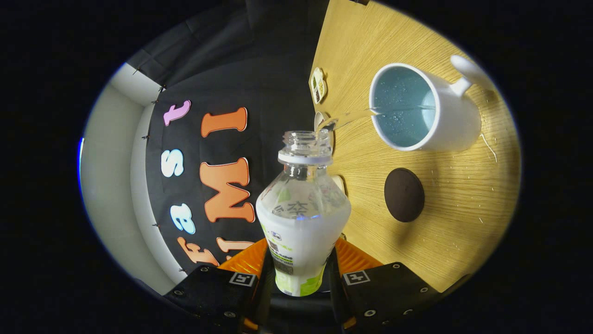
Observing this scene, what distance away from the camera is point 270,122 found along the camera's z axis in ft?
2.49

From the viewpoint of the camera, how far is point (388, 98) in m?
0.12

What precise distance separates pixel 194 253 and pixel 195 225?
301 millimetres

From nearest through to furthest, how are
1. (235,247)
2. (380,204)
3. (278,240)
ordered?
(278,240), (380,204), (235,247)

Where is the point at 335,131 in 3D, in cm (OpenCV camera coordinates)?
(12.4, -17.0, 51.5)

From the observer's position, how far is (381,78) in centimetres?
9.8

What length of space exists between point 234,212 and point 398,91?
2.723ft

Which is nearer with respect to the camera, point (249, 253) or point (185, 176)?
point (249, 253)

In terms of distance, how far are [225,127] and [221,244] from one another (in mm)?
784

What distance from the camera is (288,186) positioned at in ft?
0.29

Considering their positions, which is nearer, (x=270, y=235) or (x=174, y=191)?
(x=270, y=235)

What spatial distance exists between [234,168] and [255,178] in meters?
0.13

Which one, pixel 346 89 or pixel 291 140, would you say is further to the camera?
pixel 346 89

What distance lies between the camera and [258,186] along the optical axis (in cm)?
73.4

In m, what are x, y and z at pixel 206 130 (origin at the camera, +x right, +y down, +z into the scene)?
(-0.568, -0.297, 0.759)

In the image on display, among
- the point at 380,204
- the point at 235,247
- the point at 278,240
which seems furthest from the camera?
the point at 235,247

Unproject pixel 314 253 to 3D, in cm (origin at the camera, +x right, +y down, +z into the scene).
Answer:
(1.0, 6.1, 8.7)

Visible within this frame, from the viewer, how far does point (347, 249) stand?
0.11m

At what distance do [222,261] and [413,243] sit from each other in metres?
1.01

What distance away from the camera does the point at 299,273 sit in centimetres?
10.0

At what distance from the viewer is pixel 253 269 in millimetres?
79

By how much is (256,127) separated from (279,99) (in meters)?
0.23

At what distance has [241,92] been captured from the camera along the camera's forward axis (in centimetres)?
77.3
